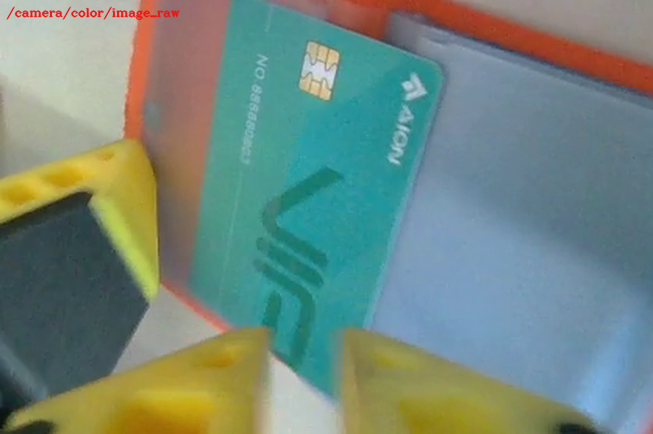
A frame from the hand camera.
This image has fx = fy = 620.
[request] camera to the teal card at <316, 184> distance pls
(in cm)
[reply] The camera is separated from the teal card at <316, 184> by 14.5 centimeters.
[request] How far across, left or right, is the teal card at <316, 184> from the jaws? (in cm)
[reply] The side-to-side move that centers the gripper on the teal card at <316, 184> is 0.3 centimeters to the right.
